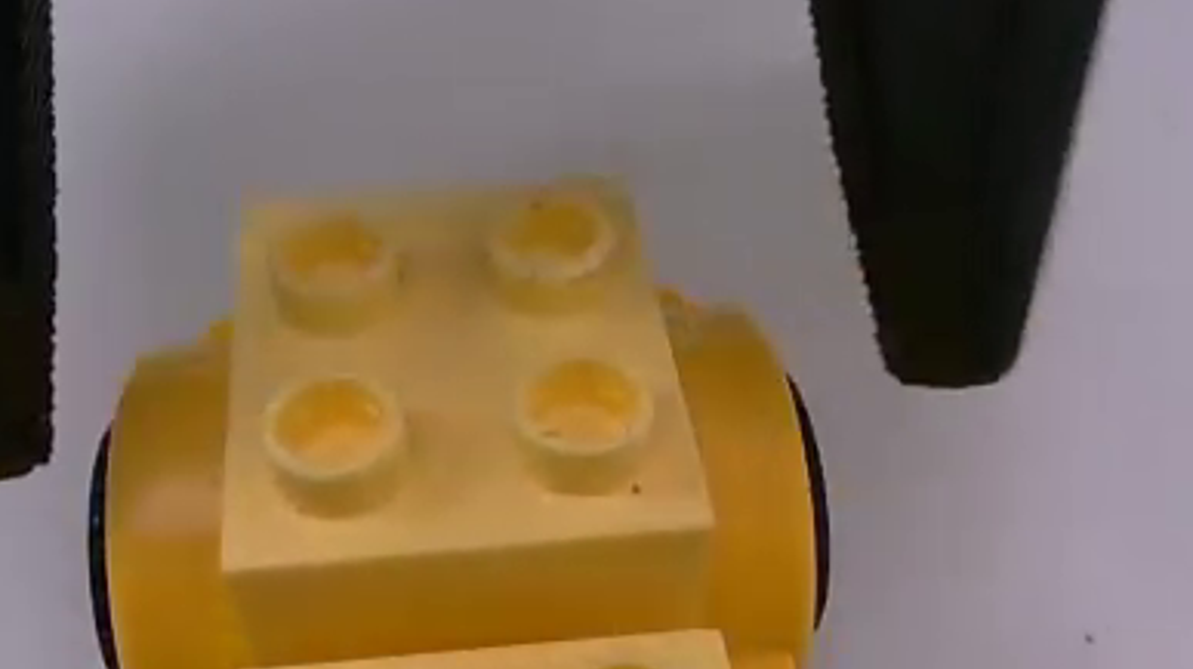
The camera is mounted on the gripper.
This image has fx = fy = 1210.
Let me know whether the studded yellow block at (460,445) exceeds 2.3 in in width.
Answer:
no
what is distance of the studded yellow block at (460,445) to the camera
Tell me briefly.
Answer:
The studded yellow block at (460,445) sits 82 mm from the camera.
